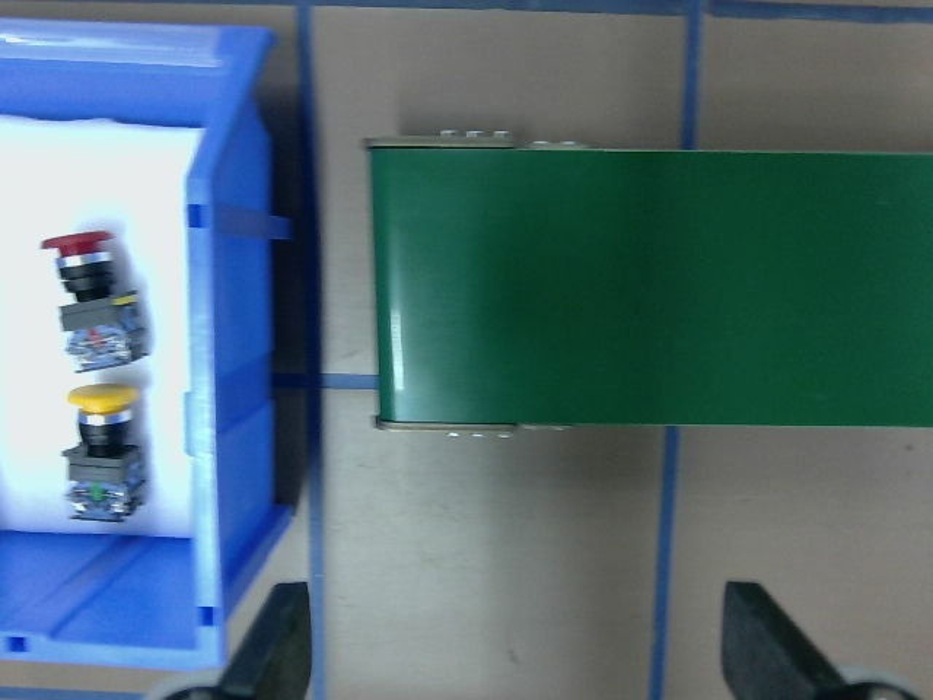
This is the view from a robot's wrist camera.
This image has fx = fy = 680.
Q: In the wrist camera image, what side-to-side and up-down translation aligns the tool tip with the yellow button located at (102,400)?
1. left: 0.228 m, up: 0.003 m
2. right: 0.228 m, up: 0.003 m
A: 1. left: 0.228 m, up: 0.003 m
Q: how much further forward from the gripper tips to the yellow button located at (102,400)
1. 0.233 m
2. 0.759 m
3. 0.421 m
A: 1. 0.233 m
